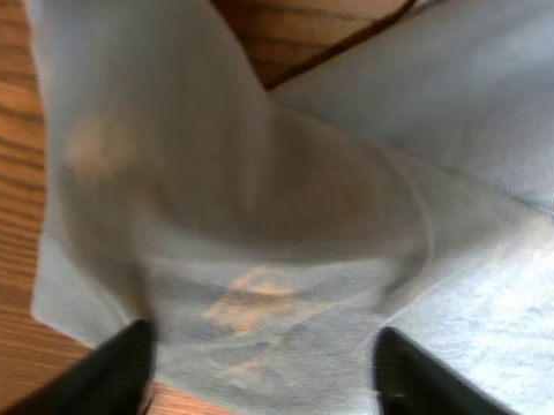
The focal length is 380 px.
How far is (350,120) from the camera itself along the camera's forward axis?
0.300 feet

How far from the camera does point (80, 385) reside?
6.0cm

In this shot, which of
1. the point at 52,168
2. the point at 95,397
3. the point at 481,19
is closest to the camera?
the point at 95,397

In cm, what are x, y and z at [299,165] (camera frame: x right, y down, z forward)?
(0.5, -1.0, 9.2)

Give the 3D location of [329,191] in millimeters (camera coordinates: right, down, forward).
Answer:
(13, -4, 93)

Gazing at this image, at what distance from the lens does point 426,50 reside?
0.085 metres

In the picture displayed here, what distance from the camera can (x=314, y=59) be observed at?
0.098 meters

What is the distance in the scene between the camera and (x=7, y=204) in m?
0.116

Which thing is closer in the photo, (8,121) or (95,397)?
(95,397)

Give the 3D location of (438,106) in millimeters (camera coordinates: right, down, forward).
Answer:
(38, -24, 89)

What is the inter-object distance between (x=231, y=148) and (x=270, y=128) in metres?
0.011

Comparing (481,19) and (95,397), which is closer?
(95,397)

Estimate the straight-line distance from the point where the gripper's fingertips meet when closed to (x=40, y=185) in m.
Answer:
0.083

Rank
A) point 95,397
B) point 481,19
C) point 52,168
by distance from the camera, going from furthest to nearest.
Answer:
point 52,168 → point 481,19 → point 95,397

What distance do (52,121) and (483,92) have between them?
0.110 meters

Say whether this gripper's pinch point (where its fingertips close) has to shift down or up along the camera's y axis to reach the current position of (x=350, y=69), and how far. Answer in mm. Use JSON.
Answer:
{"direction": "up", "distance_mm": 67}

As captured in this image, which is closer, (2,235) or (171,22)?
(171,22)

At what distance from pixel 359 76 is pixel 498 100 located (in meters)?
0.032

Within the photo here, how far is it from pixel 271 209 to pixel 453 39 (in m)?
0.057

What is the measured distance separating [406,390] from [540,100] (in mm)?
71

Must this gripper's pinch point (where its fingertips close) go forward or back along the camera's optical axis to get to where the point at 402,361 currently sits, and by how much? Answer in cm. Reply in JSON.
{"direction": "back", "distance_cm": 2.0}

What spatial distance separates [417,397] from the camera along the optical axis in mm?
69

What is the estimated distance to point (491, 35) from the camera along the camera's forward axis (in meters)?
0.084

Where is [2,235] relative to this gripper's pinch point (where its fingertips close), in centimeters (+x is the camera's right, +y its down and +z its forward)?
(-8.8, -2.5, 2.7)

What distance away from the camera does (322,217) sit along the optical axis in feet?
0.309

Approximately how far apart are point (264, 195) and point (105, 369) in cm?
5.0

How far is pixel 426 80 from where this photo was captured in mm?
87
